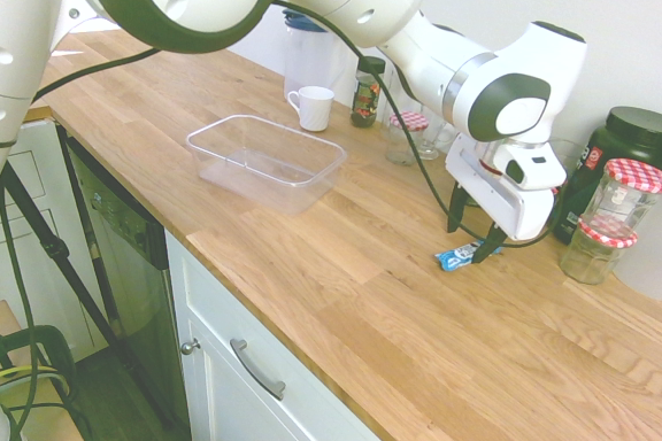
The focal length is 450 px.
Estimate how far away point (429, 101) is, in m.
0.558
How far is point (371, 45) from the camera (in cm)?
38.2
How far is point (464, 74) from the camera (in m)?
0.504
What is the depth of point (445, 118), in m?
0.552
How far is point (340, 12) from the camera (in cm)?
34.5
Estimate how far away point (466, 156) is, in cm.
69.3
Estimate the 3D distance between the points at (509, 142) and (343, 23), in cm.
32.5
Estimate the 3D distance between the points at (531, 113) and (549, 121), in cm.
7.3
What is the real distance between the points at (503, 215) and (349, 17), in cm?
39.2
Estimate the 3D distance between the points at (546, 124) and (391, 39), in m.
0.296
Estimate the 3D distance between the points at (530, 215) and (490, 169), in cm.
8.7
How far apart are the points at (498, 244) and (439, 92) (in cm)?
26.1
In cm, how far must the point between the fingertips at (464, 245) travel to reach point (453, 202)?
7.3
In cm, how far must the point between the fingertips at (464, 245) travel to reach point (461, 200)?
7.6
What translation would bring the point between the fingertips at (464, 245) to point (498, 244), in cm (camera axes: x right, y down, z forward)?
2.5, -0.3, -7.4
